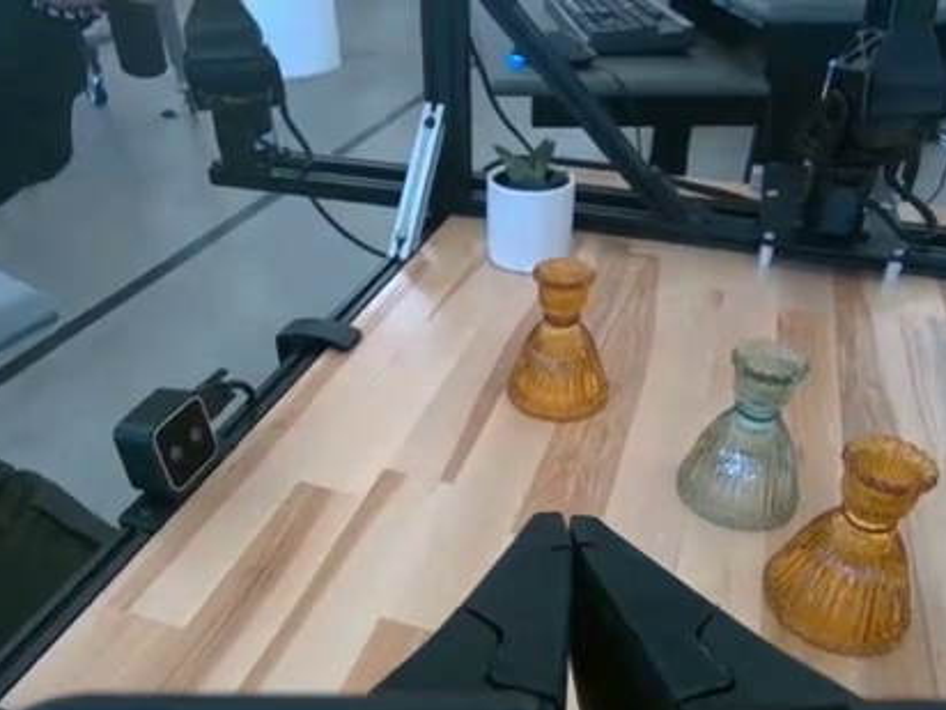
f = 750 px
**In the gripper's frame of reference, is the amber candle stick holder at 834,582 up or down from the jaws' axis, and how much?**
Down 0.132 metres

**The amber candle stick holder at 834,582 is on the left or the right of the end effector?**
Right

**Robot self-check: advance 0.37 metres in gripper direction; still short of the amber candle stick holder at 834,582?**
No

